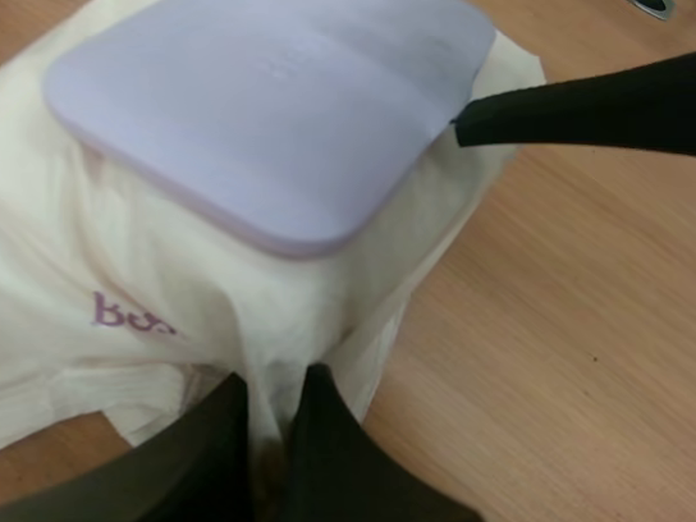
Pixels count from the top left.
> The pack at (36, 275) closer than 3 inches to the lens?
No.
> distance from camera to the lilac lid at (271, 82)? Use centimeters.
About 11.4 centimeters.
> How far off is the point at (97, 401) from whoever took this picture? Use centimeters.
13.2 centimeters, roughly.
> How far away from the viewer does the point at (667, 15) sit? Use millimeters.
447 millimeters or so.
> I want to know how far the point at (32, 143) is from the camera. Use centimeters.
Around 11.9 centimeters.
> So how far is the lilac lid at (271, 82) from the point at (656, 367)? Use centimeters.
20.0 centimeters or so.
